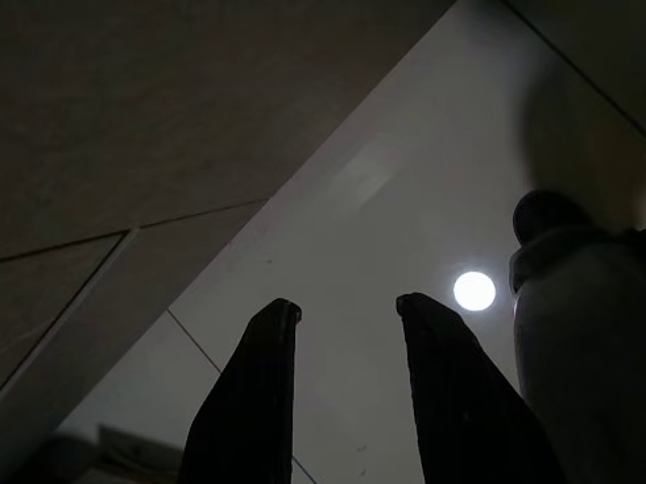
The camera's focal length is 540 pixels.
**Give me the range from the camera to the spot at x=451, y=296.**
Roughly 65.4 centimetres from the viewpoint.

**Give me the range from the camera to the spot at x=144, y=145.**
Roughly 27.8 centimetres from the viewpoint.

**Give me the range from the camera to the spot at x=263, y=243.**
Roughly 71.0 centimetres from the viewpoint.

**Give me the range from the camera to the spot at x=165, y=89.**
Roughly 25.0 centimetres from the viewpoint.

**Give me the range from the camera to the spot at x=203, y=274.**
Roughly 74.5 centimetres from the viewpoint.

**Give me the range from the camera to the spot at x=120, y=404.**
Roughly 83.9 centimetres from the viewpoint.

